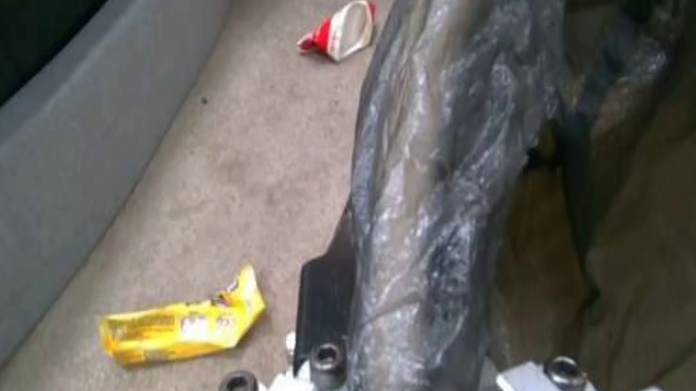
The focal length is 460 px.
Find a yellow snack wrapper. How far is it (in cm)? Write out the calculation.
Position in the image: (182, 325)
Edges: (107, 353), (263, 298)
Span in pixels = √((263 − 107)² + (353 − 298)²) = 165 px
Actual span ≈ 19.0 cm
Depth = focal length × actual span ÷ span in pixels = 460 × 19.0 ÷ 165 = 53.0 cm
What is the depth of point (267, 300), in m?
0.603
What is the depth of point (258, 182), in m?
0.732
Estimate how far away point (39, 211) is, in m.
0.575
